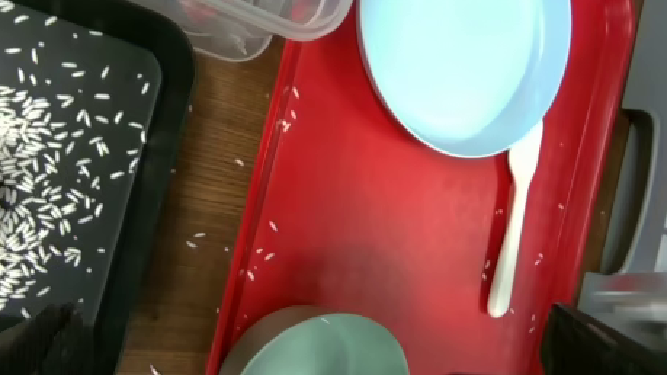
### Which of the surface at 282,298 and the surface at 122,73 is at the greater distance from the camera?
the surface at 282,298

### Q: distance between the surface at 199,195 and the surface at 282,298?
8.3 centimetres

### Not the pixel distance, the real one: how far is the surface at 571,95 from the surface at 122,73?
34.5 centimetres

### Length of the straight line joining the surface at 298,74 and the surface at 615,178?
32.8 centimetres

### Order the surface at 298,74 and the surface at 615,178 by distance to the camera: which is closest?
the surface at 298,74

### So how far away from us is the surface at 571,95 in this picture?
39.3 centimetres

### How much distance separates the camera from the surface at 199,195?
26.3 centimetres

